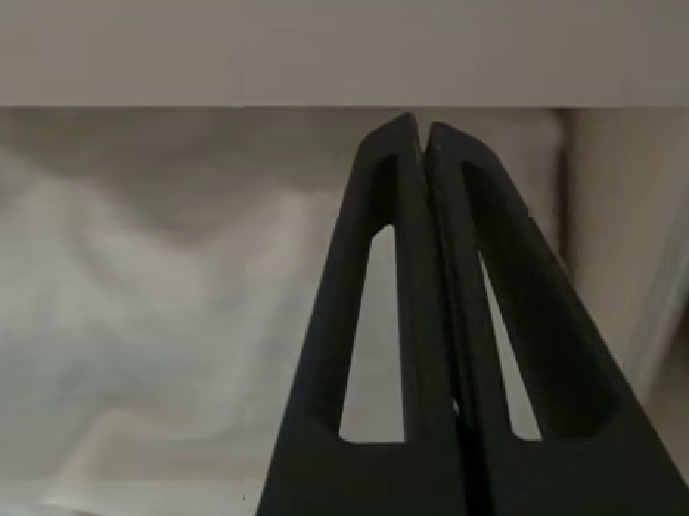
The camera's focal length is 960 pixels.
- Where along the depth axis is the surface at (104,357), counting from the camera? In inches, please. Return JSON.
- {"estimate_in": 31.0}
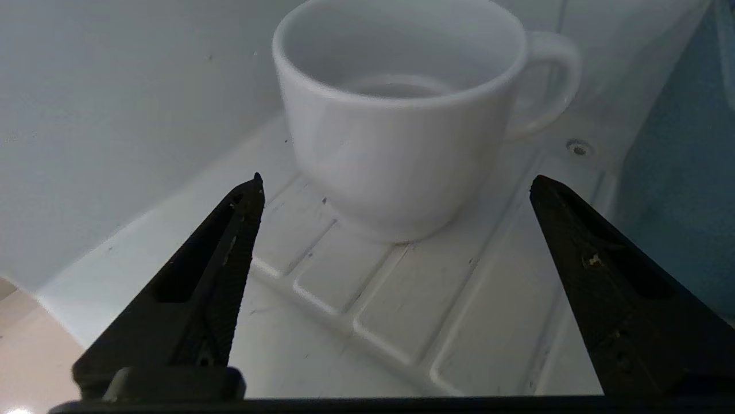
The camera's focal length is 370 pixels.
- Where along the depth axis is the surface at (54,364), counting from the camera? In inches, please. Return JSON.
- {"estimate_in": 7.1}
